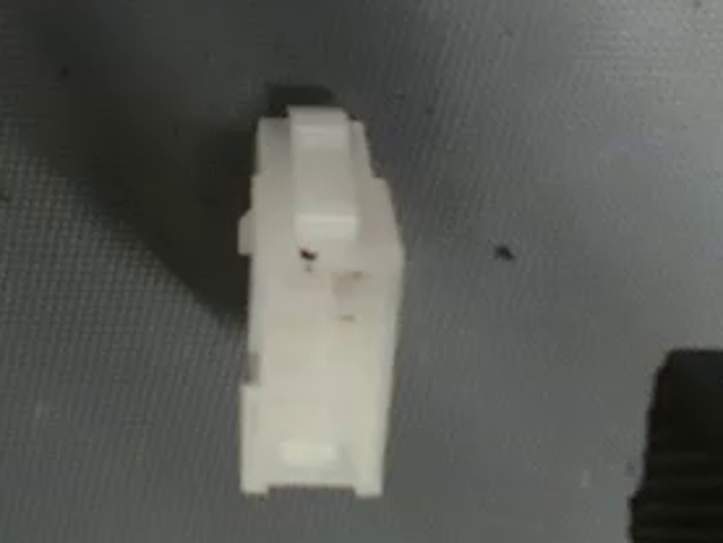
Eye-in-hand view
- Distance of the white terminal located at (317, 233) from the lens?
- Roughly 12.9 centimetres.
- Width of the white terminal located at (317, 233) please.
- I'd put it at 1.2 centimetres.
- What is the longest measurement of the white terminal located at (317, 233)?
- Roughly 3.3 centimetres.
